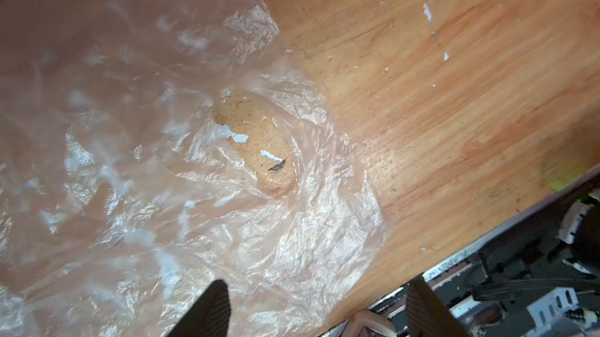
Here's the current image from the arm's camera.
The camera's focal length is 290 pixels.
Operator: After a horizontal flip of this photo, the gripper would be on which side of the oval cut-out: left or right?
Robot: left
Operator: Which edge of the oval cut-out, right or left as the camera sees it, should a person grab to hold it at the end farthest from the gripper?
Robot: left
